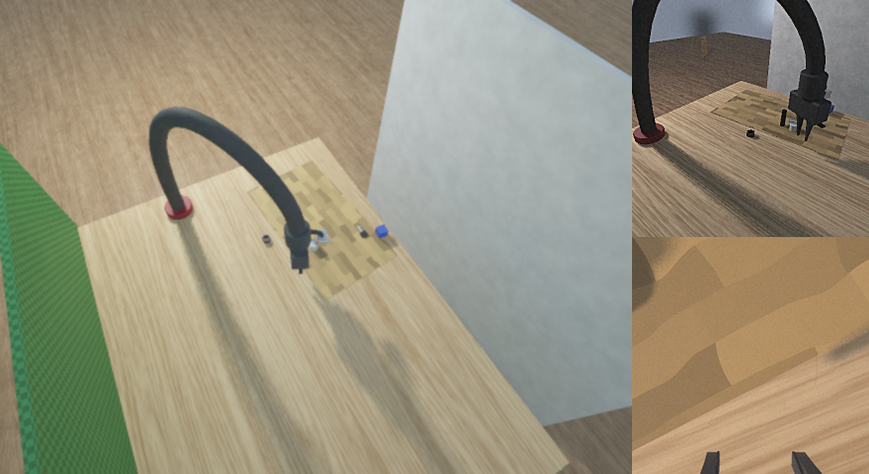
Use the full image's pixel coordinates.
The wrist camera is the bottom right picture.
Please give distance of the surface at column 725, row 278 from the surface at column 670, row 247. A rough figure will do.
3 cm
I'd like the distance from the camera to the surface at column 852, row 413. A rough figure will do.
17 cm
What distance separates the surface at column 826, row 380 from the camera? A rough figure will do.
17 cm
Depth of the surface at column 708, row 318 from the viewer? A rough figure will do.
16 cm
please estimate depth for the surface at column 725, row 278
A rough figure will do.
15 cm
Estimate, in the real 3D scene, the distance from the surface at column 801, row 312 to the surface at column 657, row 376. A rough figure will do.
8 cm
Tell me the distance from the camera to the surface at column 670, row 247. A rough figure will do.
15 cm
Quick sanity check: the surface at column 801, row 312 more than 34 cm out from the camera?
nope
